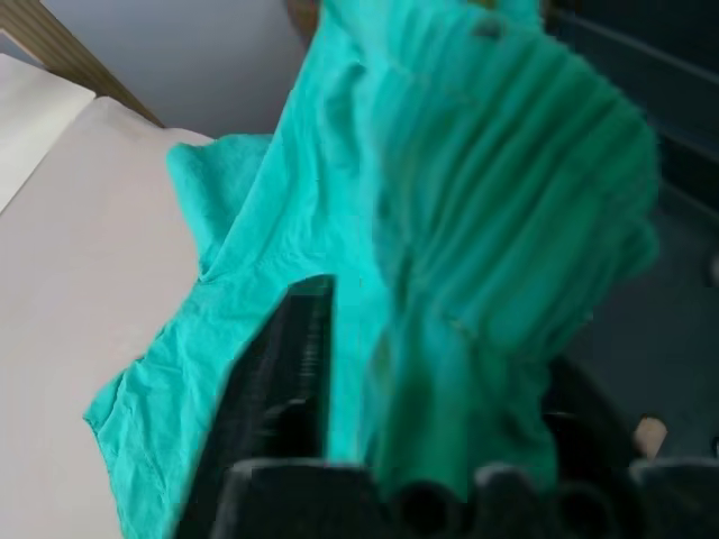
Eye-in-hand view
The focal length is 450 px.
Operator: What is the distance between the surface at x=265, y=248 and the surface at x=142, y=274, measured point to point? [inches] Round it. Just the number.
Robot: 5
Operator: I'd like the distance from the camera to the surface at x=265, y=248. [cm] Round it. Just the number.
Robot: 26
